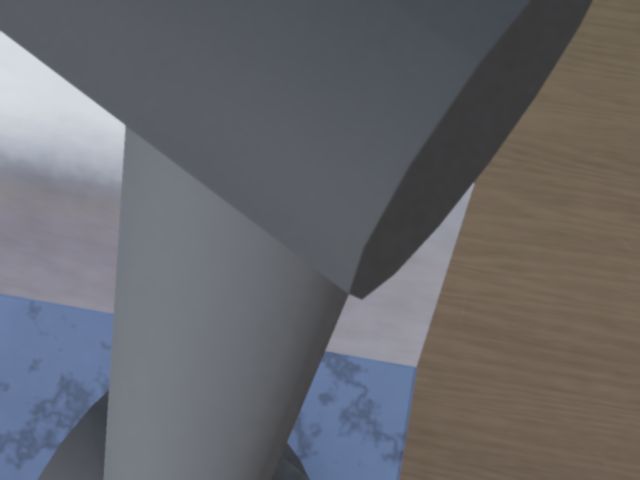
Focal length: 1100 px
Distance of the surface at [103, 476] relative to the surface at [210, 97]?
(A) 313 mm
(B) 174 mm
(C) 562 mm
(A) 313 mm

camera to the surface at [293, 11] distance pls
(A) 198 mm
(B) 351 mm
(A) 198 mm

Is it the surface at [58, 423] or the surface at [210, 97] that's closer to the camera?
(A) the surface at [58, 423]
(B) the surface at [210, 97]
(B) the surface at [210, 97]

